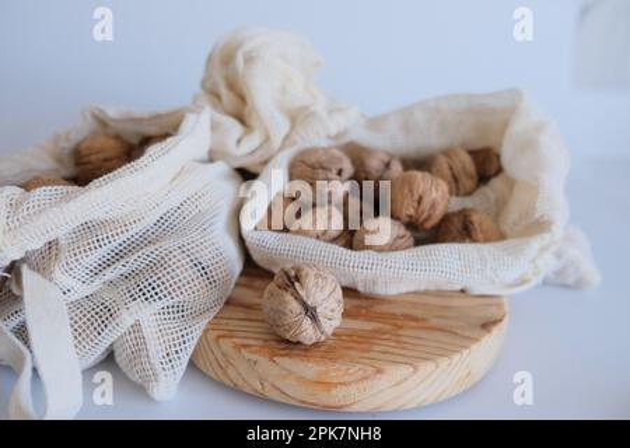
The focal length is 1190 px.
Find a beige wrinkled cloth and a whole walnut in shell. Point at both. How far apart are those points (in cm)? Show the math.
Beige wrinkled cloth: pixel (266, 97), depth: about 67.9 cm
Whole walnut in shell: pixel (303, 304), depth: about 55.4 cm
Offset across the image: about 11.2 cm
Depth offset = 67.9 - 55.4 = 12.5 cm
Distance = sqrt(offset across the image^2 + depth offset^2) = sqrt(11.2^2 + 12.5^2) = 16.8 cm
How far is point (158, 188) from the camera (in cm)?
58.8
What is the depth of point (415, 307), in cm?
59.6
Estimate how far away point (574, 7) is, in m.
0.915
